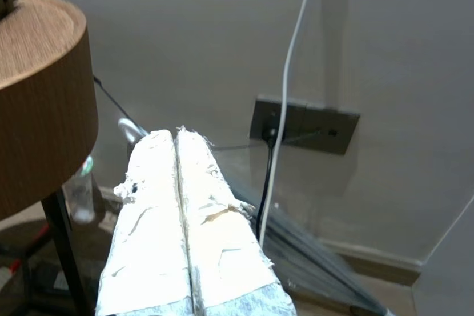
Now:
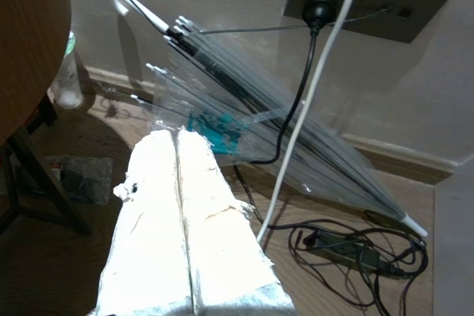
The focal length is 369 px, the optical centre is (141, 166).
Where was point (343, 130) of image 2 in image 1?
[317, 234]
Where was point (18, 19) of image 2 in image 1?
[74, 113]
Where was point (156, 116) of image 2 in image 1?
hidden
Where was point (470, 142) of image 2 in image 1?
[422, 239]
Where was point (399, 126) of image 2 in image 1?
[361, 228]
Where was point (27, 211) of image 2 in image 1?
[39, 306]
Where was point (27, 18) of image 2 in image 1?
[78, 114]
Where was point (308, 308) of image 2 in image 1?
out of view
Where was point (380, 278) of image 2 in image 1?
out of view
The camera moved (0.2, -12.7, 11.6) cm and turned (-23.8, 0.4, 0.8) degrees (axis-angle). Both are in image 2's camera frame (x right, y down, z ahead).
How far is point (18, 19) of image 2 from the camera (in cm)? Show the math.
In image 1: (74, 113)
Lens distortion: small
With the camera's turn undone = (74, 113) rotated by (23.8, -0.4, -0.8) degrees = (58, -63)
Shift in y = -63 - 19 = -82 px
Pixels from centre = -63 - 166 = -229 px
Depth = (focal length * move down - pixels from centre * move ahead) / shift = (369 * (-12.7) - (-229) * 11.6) / (-82) = (-4686.3 - (-2656.4)) / (-82) = -2029.9 / (-82) = 24.8 cm
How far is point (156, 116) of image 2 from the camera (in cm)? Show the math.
In image 1: hidden, so can't triangulate
Depth ~ 75.2 cm
